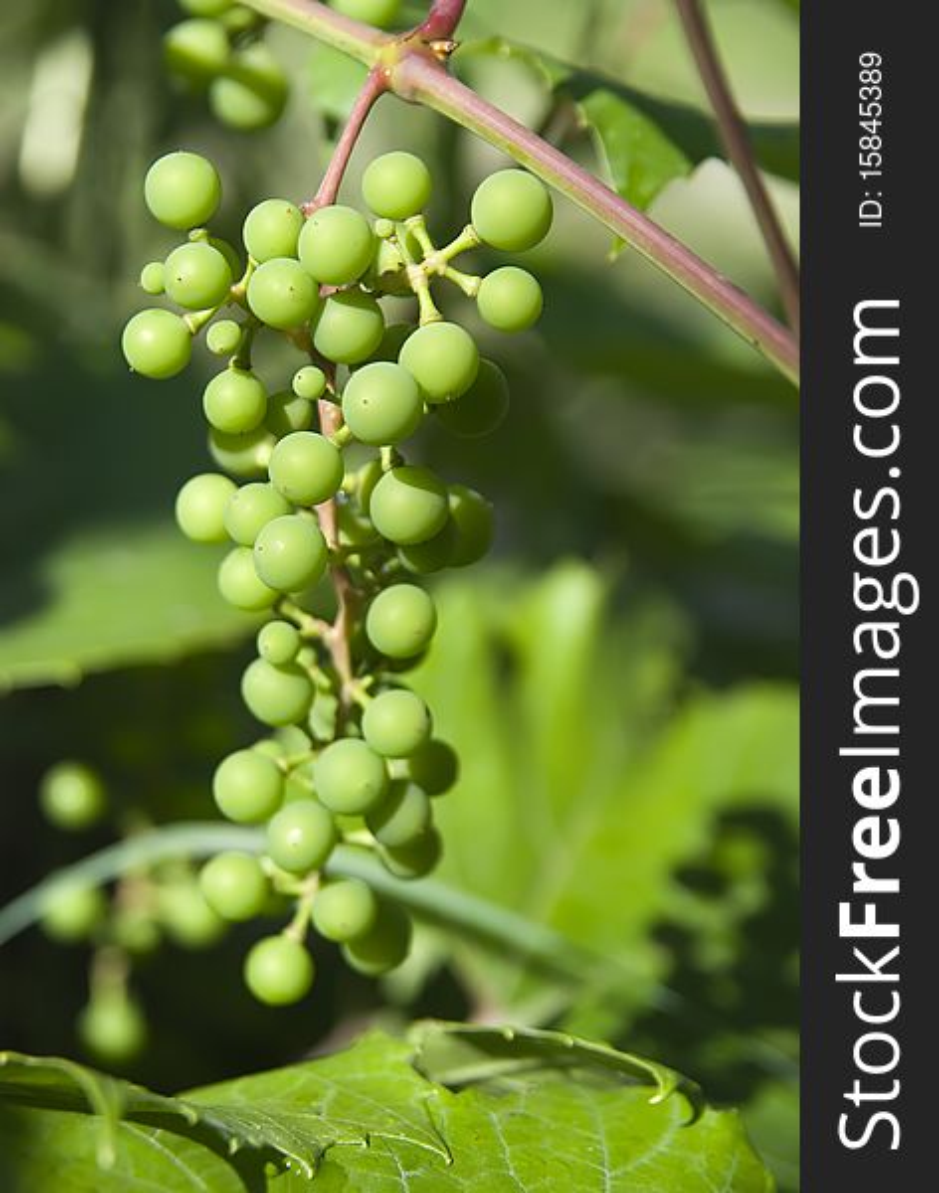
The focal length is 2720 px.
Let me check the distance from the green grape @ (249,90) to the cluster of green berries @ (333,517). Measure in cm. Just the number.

9.7

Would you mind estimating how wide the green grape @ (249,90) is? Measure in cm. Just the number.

1.1

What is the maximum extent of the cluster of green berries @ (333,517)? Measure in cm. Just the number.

10.6

